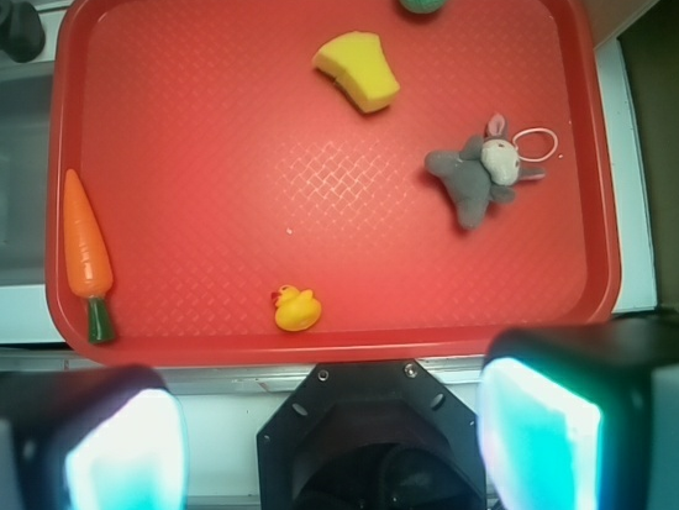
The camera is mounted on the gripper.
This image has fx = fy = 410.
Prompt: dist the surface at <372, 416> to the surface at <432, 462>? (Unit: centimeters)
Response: Roughly 5.3 cm

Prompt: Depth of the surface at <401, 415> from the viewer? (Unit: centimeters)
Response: Roughly 25.4 cm

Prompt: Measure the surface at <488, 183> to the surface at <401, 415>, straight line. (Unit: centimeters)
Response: Roughly 16.3 cm

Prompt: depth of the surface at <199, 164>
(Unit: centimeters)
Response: Roughly 30.3 cm

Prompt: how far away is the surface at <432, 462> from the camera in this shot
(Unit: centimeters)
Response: Roughly 20.6 cm

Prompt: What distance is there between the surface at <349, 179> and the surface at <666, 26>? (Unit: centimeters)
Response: Roughly 27.1 cm

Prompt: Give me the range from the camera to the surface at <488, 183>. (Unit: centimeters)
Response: Roughly 27.5 cm

